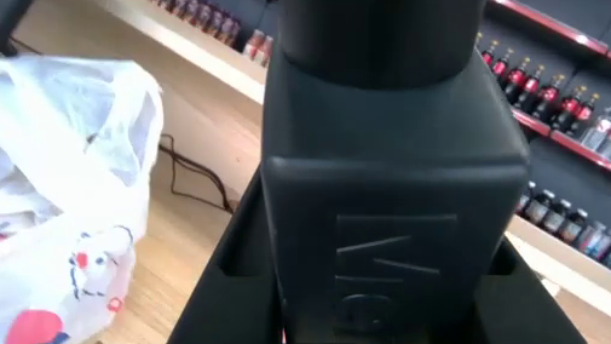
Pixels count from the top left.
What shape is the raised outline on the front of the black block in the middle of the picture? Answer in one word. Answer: Rectangle
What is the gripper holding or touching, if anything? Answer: Nothing that can be seen
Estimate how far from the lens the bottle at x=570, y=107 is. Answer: It's about 1.59 metres away.
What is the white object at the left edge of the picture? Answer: A plastic bag
